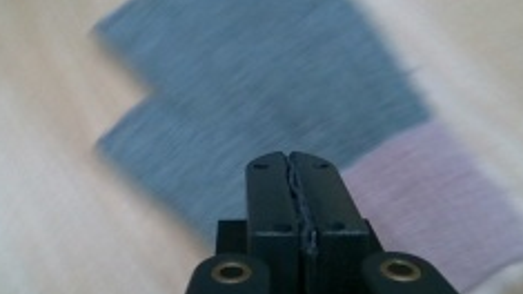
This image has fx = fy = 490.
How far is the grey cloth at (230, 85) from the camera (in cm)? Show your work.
True size ~ 10.5 cm
Edges: (109, 157), (356, 11)
Size in pixels = sqrt((356 - 109)**2 + (157 - 11)**2) = 287 px
Depth = focal length * true size / size in pixels = 490 * 10.5 / 287 = 17.9 cm
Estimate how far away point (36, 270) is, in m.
0.159
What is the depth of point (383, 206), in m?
0.147
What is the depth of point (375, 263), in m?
0.070
